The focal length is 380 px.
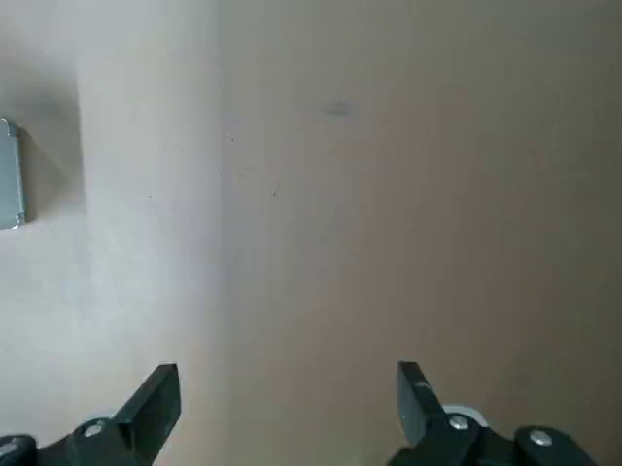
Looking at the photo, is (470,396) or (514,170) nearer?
(514,170)

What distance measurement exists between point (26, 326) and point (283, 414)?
17.75 inches

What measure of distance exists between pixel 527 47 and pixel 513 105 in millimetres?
80

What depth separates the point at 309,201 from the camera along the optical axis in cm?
57.0

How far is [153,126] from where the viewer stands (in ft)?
1.838

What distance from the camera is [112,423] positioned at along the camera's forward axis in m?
0.101

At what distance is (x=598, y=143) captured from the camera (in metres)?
0.544

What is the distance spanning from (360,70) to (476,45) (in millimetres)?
167

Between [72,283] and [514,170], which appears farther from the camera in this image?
[72,283]

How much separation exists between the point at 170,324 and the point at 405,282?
38.3 cm

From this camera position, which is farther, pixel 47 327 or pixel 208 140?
pixel 47 327

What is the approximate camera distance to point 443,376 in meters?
0.609

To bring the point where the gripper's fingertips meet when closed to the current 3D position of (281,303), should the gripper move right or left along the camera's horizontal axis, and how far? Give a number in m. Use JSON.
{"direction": "left", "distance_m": 0.040}

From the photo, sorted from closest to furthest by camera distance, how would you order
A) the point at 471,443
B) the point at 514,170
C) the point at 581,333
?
1. the point at 471,443
2. the point at 514,170
3. the point at 581,333

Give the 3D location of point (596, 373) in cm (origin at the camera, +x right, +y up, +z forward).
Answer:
(45.5, -22.3, 59.9)

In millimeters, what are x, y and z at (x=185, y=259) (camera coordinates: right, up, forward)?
(-200, -39, 591)

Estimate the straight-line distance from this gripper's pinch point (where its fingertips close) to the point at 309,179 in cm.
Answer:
43.2

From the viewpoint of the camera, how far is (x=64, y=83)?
0.554 m

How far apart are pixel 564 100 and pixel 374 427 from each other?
1.920 feet

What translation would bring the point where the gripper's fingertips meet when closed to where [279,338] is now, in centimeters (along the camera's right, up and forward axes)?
(-4.5, -11.3, 45.2)

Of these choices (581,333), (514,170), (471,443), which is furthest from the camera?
(581,333)

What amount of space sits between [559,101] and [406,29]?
243 millimetres

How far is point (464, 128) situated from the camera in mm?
546

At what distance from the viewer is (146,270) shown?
0.596 metres

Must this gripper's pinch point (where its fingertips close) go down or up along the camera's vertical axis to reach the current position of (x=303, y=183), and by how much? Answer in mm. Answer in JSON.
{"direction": "up", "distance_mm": 132}

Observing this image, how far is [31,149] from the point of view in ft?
1.872

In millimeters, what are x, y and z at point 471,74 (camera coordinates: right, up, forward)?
(228, 230, 534)
